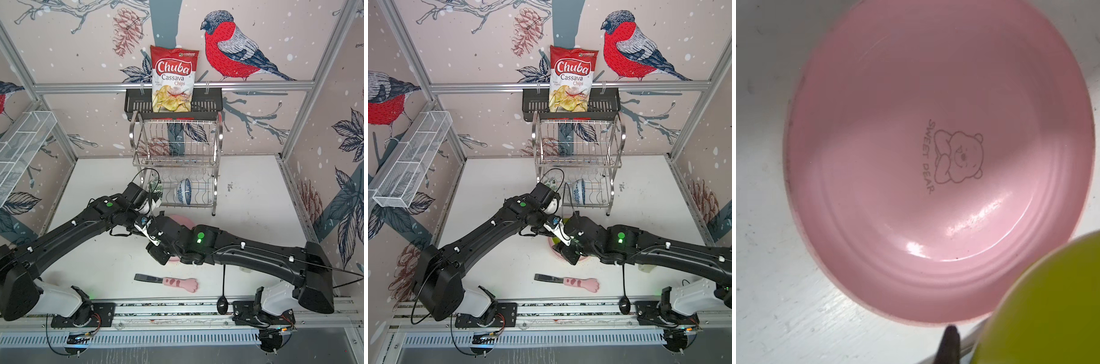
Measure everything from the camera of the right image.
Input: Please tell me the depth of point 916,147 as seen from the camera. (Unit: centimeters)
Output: 19.7 centimeters from the camera.
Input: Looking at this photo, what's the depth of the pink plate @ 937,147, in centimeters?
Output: Around 20.0 centimeters.
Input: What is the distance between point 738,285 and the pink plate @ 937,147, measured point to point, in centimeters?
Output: About 14.4 centimeters.
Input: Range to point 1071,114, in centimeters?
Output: About 20.4 centimeters.
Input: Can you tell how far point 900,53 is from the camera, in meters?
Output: I'd say 0.181 meters.
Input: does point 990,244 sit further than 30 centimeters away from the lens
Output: no
